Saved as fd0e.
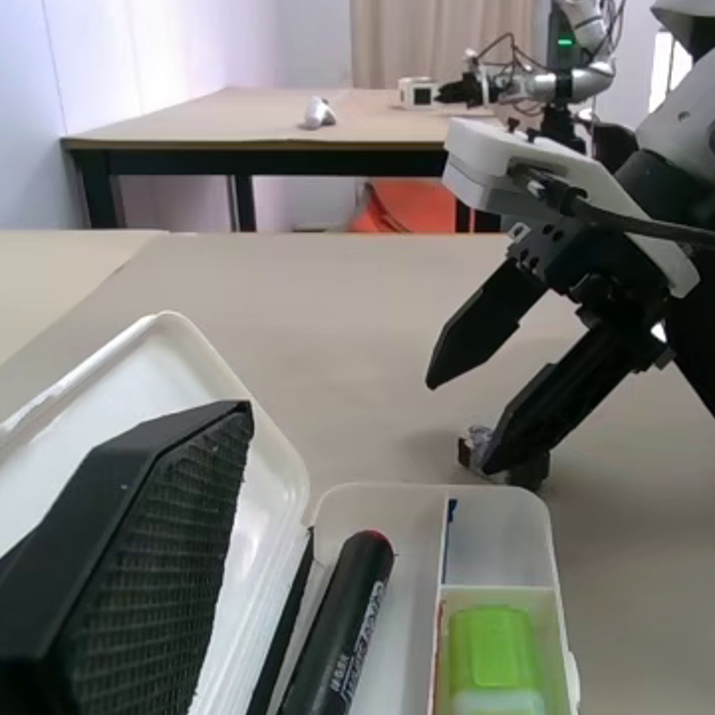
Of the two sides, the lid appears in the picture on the right.
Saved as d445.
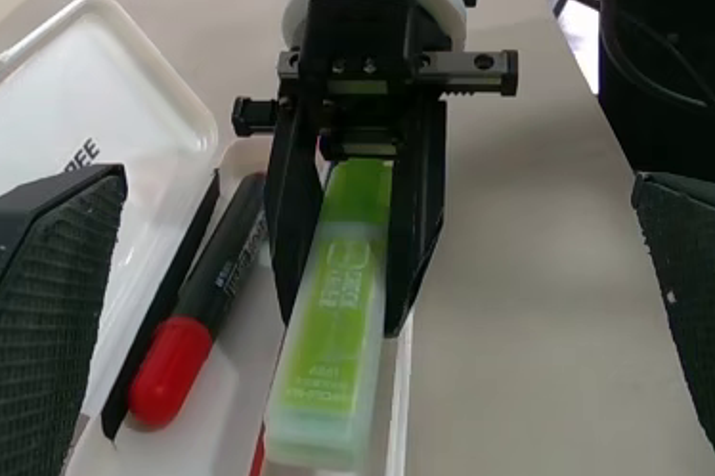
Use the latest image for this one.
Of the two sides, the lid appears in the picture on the left.
